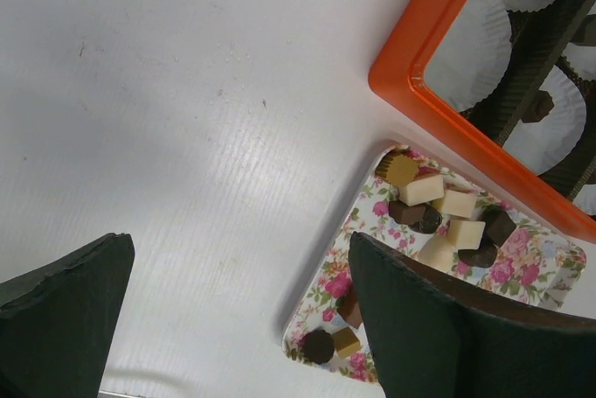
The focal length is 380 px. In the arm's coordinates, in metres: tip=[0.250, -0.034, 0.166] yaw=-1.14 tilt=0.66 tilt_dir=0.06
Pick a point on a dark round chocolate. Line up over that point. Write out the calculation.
Dark round chocolate: at (317, 347)
Going straight down, the gripper lands at: (186, 165)
Offset right in the image ≈ 0.110 m
Offset up in the image ≈ -0.168 m
Image right, in the arm's axes = (cos(yaw), sin(yaw)) = (cos(-1.14), sin(-1.14)) = (0.418, -0.909)
Image up, in the arm's axes = (-sin(yaw), cos(yaw)) = (0.909, 0.418)
Move = offset right × image right + offset up × image up = 0.110 × (0.418, -0.909) + (-0.168) × (0.909, 0.418) = (-0.107, -0.170) m
New position = tip + move = (0.250, -0.034) + (-0.107, -0.170) = (0.143, -0.204) m
Length of the move = √((-0.107)² + (-0.170)²) = 0.201 m
Lined up before the move (within 0.02 m)? 0.201 ≥ 0.02, so no
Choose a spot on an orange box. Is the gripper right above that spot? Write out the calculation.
Orange box: at (523, 183)
Going straight down, the gripper lands at: (186, 165)
Offset right in the image ≈ 0.275 m
Offset up in the image ≈ -0.019 m
Image right, in the arm's axes = (cos(yaw), sin(yaw)) = (cos(-1.14), sin(-1.14)) = (0.418, -0.909)
Image up, in the arm's axes = (-sin(yaw), cos(yaw)) = (0.909, 0.418)
Move = offset right × image right + offset up × image up = 0.275 × (0.418, -0.909) + (-0.019) × (0.909, 0.418) = (0.098, -0.258) m
New position = tip + move = (0.250, -0.034) + (0.098, -0.258) = (0.348, -0.292) m
Length of the move = √(0.098² + (-0.258)²) = 0.276 m
Lined up (within 0.02 m)? 0.276 ≥ 0.02, so no
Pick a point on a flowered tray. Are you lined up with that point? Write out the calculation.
Flowered tray: at (534, 273)
Going straight down, the gripper lands at: (186, 165)
Offset right in the image ≈ 0.369 m
Offset up in the image ≈ -0.134 m
Image right, in the arm's axes = (cos(yaw), sin(yaw)) = (cos(-1.14), sin(-1.14)) = (0.418, -0.909)
Image up, in the arm's axes = (-sin(yaw), cos(yaw)) = (0.909, 0.418)
Move = offset right × image right + offset up × image up = 0.369 × (0.418, -0.909) + (-0.134) × (0.909, 0.418) = (0.032, -0.391) m
New position = tip + move = (0.250, -0.034) + (0.032, -0.391) = (0.282, -0.425) m
Length of the move = √(0.032² + (-0.391)²) = 0.392 m
Lined up (within 0.02 m)? 0.392 ≥ 0.02, so no
